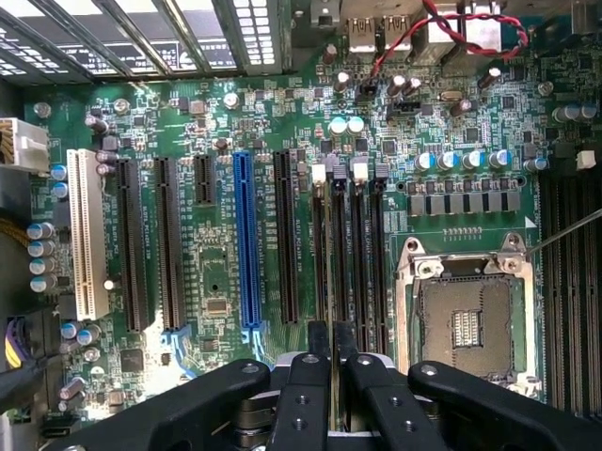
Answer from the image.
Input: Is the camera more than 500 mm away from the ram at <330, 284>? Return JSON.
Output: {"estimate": false}
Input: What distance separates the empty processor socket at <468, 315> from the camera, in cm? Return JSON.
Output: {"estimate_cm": 20.3}
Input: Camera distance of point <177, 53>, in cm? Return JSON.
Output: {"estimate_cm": 20.0}
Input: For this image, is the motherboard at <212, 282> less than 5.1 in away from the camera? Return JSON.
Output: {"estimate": false}
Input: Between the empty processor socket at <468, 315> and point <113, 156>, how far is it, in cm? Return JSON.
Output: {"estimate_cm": 21.1}
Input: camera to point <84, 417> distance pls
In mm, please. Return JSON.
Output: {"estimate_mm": 201}
